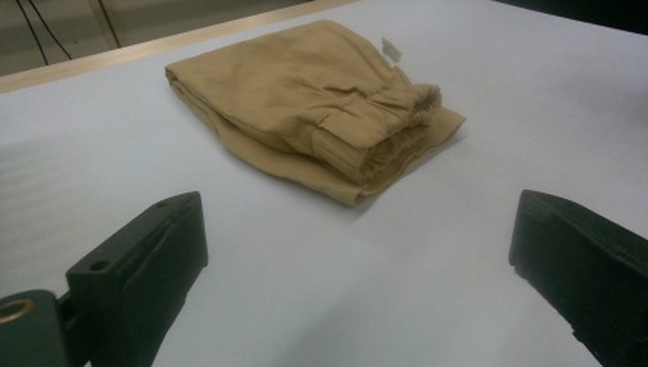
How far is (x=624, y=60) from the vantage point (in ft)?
1.165

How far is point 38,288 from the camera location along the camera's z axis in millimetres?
164

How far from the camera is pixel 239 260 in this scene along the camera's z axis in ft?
0.579

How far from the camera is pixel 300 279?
17.0 centimetres

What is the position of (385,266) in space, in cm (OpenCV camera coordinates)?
(3.2, 4.4, 17.5)

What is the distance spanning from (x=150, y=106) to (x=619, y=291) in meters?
0.313

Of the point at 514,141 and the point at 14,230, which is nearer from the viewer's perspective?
the point at 14,230

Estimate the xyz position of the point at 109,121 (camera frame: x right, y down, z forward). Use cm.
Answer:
(-17.4, -5.0, 26.6)

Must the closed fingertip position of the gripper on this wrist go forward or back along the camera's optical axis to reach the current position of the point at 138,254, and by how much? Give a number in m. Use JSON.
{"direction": "back", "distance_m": 0.050}

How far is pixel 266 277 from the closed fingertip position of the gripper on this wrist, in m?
0.080

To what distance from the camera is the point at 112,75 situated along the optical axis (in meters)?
0.321

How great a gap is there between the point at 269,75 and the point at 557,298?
265mm

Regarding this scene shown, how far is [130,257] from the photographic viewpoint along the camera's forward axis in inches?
2.46

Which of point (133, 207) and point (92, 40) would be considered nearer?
point (133, 207)

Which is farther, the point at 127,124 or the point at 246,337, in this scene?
the point at 127,124

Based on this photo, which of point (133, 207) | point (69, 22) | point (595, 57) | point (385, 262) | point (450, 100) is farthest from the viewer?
point (69, 22)

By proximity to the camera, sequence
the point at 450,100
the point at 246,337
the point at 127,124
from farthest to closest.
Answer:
the point at 450,100
the point at 127,124
the point at 246,337

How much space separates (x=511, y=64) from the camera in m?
0.345

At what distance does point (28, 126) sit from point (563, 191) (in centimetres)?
39.6

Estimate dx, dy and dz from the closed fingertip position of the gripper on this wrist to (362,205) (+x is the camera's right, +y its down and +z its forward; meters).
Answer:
(0.014, 0.006, 0.092)

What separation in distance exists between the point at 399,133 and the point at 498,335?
13.0cm

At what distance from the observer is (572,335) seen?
15.1 cm

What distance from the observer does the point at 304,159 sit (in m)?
0.226

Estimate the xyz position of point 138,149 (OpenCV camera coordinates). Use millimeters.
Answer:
(-136, -25, 241)

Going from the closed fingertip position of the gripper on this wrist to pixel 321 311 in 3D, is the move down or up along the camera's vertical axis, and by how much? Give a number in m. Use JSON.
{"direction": "down", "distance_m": 0.053}

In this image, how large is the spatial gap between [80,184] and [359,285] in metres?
0.191

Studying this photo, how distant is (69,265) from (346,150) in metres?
0.161
